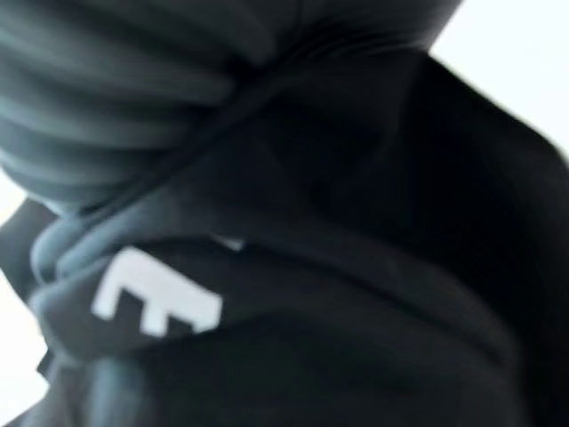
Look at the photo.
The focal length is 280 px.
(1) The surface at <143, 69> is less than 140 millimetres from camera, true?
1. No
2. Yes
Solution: 2. Yes
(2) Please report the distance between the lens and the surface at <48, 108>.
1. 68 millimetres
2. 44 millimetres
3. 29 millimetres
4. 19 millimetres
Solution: 1. 68 millimetres
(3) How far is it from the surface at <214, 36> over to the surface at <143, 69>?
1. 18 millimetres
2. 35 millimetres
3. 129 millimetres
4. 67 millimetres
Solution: 1. 18 millimetres
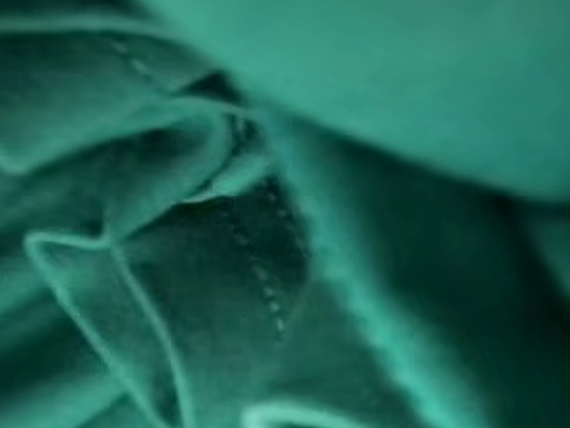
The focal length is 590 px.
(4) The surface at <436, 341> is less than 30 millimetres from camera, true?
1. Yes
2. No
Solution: 2. No
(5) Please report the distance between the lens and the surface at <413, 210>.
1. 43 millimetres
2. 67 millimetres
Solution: 2. 67 millimetres
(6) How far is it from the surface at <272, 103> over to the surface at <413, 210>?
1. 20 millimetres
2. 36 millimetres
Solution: 1. 20 millimetres
